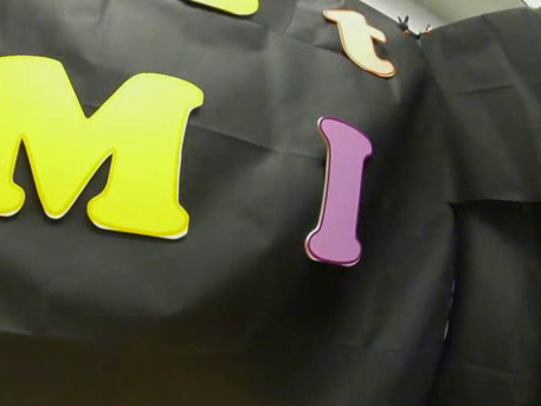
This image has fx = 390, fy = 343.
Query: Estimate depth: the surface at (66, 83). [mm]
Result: 490 millimetres
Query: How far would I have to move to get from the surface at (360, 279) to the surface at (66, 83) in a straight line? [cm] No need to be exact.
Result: 63 centimetres
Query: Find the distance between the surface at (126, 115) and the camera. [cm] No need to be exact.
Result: 53 centimetres
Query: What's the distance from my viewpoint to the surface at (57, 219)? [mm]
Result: 434 millimetres
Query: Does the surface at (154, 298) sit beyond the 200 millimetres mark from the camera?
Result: Yes
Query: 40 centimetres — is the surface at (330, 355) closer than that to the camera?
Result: No
